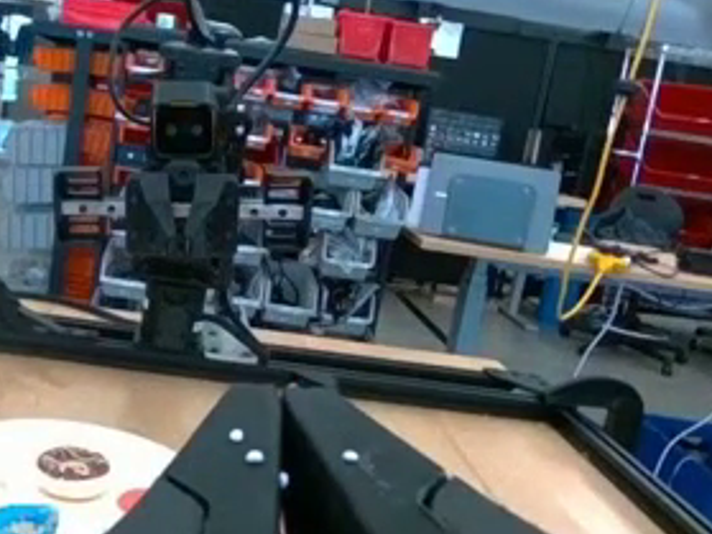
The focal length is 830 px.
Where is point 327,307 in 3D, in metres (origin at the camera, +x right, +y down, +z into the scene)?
(-0.092, 0.118, 2.440)

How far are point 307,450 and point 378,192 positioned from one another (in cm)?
235.1

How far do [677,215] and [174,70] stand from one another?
329.7 cm

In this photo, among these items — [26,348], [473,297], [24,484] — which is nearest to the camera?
[24,484]

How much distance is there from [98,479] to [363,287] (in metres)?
1.954

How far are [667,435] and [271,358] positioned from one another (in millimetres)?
2173

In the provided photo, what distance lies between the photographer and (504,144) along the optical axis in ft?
13.317

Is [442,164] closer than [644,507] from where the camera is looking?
No

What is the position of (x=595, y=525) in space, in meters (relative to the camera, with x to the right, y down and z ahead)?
(0.162, 0.180, 0.619)

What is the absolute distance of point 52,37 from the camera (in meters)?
2.490

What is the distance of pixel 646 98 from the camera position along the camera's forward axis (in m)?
4.077

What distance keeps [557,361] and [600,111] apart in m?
1.299

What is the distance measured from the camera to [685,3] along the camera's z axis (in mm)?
4959

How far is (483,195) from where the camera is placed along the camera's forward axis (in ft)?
7.672

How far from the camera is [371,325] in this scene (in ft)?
8.162

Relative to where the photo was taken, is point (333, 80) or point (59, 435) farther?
point (333, 80)

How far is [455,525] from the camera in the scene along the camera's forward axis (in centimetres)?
6.8

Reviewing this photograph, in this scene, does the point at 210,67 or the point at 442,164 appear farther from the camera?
the point at 442,164

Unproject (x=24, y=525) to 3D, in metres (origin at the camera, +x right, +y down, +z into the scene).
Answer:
(-0.174, 0.137, 0.412)

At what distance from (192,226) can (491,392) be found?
37.2cm

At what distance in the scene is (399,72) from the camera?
2.307 metres

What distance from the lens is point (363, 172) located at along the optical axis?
2363 mm

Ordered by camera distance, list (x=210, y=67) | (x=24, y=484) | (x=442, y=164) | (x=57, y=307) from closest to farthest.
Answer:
1. (x=24, y=484)
2. (x=210, y=67)
3. (x=57, y=307)
4. (x=442, y=164)
